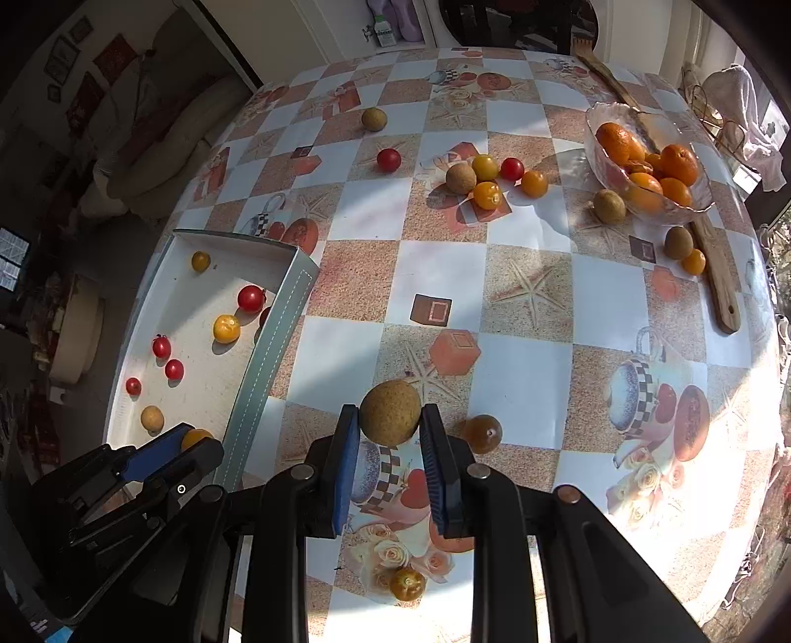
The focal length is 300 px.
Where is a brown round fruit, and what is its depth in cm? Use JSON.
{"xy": [391, 405], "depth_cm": 10.7}
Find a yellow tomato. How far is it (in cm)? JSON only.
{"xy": [226, 329], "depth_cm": 22.1}
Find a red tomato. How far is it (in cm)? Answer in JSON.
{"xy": [388, 159], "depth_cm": 23.0}
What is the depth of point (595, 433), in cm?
15.0
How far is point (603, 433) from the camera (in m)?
0.15
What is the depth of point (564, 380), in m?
0.17
